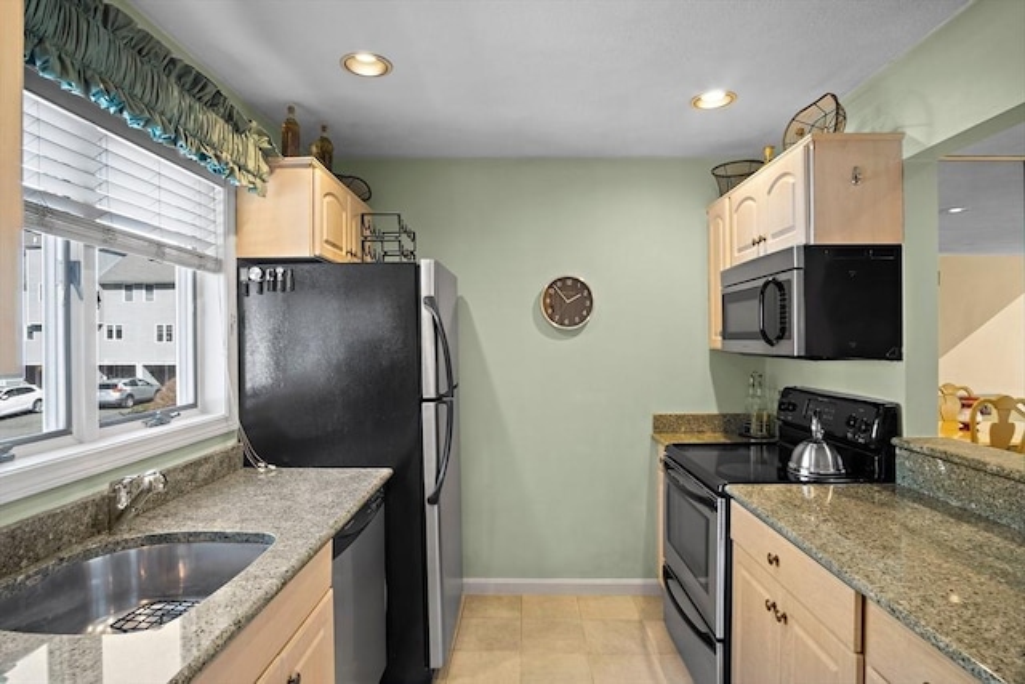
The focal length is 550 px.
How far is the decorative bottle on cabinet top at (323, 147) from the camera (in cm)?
248.1
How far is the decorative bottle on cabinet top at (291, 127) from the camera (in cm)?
227.7
